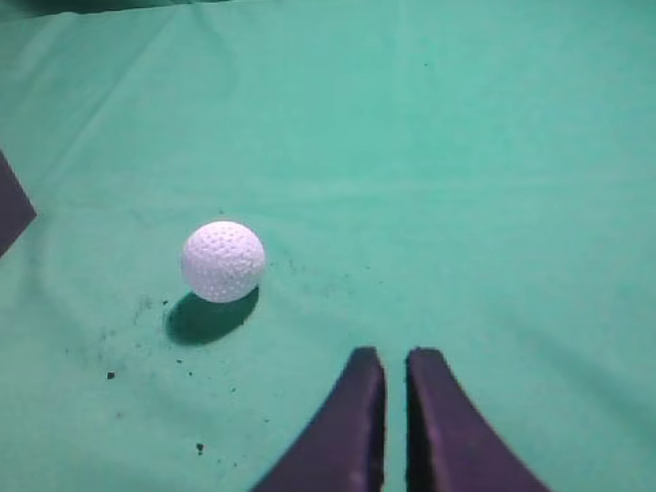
The ball seen at 223,254 is positioned to the gripper's left.
The remaining forward travel before the fingers are even with the ball seen at 223,254 is 16.9 cm.
